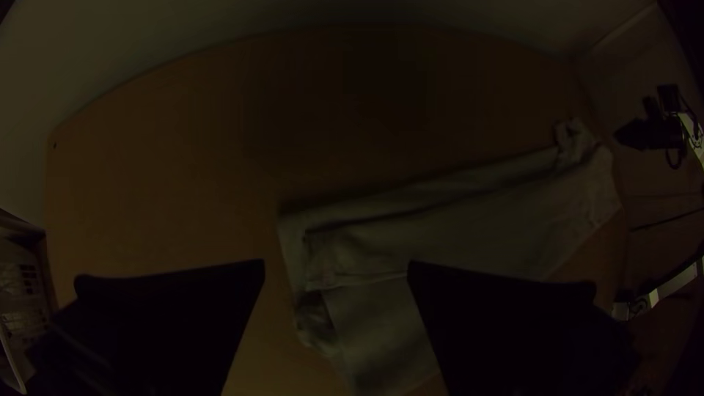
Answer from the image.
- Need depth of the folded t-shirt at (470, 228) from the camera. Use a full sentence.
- Looking through the camera, the folded t-shirt at (470, 228) is about 21.1cm away.
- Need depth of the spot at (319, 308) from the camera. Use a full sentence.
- Looking through the camera, the spot at (319, 308) is about 18.2cm away.
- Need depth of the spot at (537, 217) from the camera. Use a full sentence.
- Looking through the camera, the spot at (537, 217) is about 22.6cm away.
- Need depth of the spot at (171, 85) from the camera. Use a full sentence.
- Looking through the camera, the spot at (171, 85) is about 19.7cm away.
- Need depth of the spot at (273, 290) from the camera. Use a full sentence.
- Looking through the camera, the spot at (273, 290) is about 18.2cm away.
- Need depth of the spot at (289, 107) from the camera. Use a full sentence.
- Looking through the camera, the spot at (289, 107) is about 21.4cm away.
